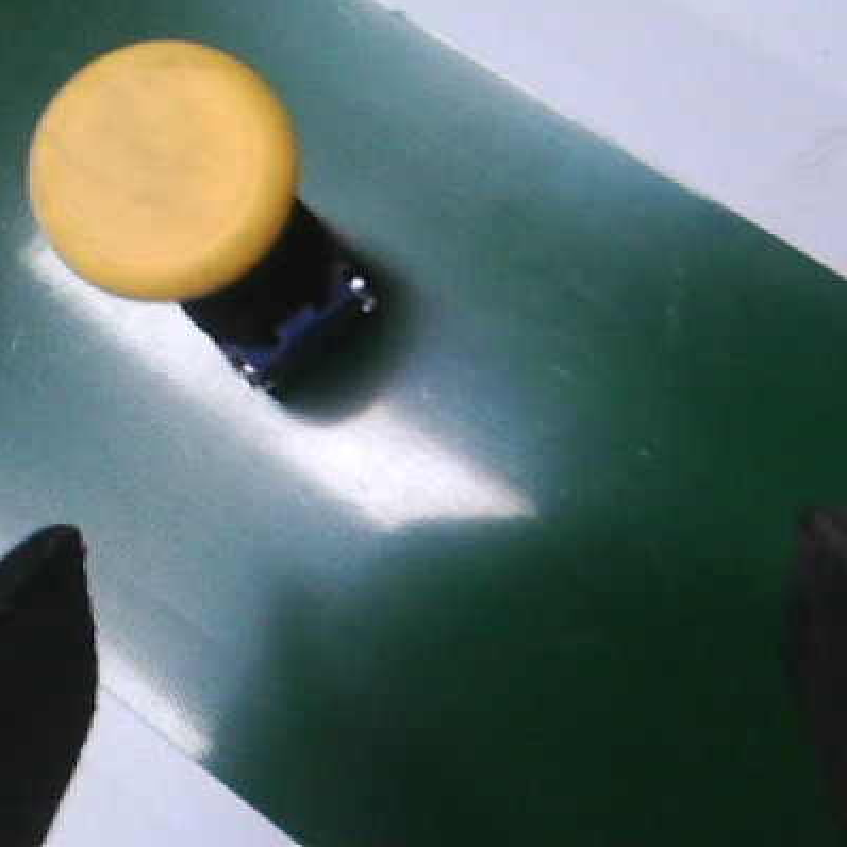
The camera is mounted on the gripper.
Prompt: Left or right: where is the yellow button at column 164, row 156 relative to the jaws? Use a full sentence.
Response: Aligning the TCP with the yellow button at column 164, row 156 requires a shift to the left.

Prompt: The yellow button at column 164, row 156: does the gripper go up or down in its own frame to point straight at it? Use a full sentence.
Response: In the tool frame, the vertical direction toward the yellow button at column 164, row 156 is up.

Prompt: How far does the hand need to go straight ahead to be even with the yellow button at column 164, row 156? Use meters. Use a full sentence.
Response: Measured along the approach axis, the fingertips are short of the yellow button at column 164, row 156 by 0.035 meters.

